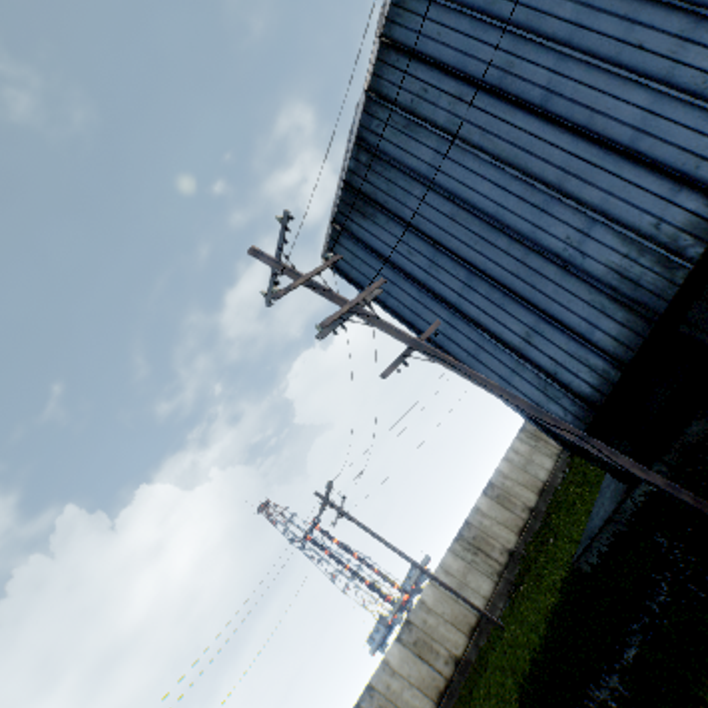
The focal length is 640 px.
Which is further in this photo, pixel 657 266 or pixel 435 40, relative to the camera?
pixel 435 40

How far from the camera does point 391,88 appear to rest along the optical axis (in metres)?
17.1

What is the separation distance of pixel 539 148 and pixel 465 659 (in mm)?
24516

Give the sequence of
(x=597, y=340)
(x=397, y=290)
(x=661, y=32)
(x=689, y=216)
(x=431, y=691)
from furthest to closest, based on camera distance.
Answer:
(x=431, y=691) > (x=397, y=290) > (x=597, y=340) > (x=689, y=216) > (x=661, y=32)

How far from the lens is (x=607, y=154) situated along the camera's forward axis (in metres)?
13.9

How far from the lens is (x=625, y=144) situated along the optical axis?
1359 cm

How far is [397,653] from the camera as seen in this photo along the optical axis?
99.0 feet

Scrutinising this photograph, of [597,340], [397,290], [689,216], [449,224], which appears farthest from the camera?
[397,290]

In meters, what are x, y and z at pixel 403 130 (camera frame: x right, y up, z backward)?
(1.35, 6.25, -17.28)

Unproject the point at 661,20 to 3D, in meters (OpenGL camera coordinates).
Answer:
(5.96, 6.55, -12.33)

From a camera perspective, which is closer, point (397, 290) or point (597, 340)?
point (597, 340)

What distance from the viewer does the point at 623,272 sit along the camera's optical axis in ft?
47.8

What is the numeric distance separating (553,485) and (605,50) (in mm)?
31674

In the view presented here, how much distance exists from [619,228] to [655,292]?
159 cm

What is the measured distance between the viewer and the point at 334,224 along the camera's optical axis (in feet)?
66.5

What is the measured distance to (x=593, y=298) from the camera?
602 inches

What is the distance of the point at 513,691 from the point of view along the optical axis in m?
18.6

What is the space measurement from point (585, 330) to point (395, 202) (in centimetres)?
634

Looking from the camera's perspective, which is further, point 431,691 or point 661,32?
point 431,691

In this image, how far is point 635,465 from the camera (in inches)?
423

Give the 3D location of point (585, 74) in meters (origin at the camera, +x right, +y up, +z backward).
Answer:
(4.95, 6.08, -13.61)

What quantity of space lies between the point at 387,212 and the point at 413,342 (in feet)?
25.8

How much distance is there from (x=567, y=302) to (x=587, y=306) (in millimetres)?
491
